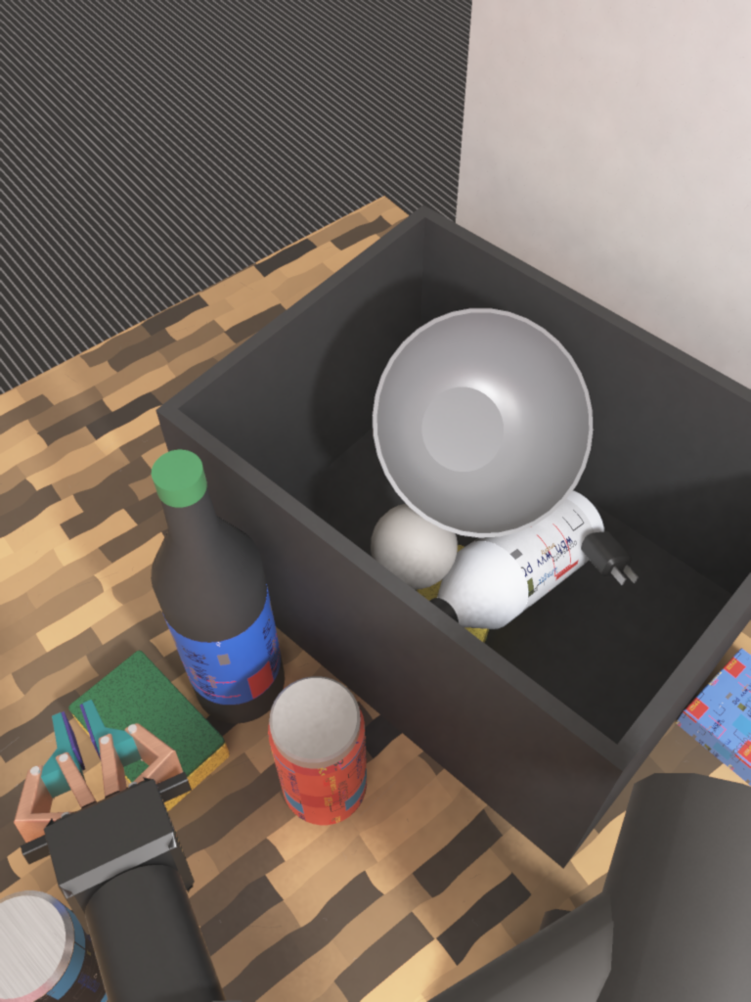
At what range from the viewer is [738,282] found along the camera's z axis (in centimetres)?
97.4

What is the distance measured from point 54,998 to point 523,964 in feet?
1.207

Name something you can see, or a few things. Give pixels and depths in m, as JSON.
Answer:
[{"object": "bottle", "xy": [516, 567], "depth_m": 0.745}, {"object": "bowl", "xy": [482, 423], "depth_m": 0.769}]

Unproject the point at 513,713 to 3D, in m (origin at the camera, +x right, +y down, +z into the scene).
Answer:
(0.086, 0.132, 0.605)

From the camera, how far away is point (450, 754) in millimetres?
743

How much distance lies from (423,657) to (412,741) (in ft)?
0.543

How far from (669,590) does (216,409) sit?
0.427m

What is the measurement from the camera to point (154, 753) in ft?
1.657

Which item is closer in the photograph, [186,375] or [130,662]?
[130,662]

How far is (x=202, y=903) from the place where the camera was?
720 mm

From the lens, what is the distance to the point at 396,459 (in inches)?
29.05

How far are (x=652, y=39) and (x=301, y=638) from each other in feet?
2.090

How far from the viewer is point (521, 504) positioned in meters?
0.746

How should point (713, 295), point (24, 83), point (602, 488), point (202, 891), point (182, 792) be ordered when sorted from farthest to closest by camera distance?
point (24, 83)
point (713, 295)
point (602, 488)
point (202, 891)
point (182, 792)

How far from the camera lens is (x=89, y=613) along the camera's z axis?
85.7 centimetres

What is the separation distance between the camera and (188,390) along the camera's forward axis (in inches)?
28.01

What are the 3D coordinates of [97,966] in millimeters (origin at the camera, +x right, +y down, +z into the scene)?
(-185, 308, 644)

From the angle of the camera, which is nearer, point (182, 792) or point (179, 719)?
point (182, 792)
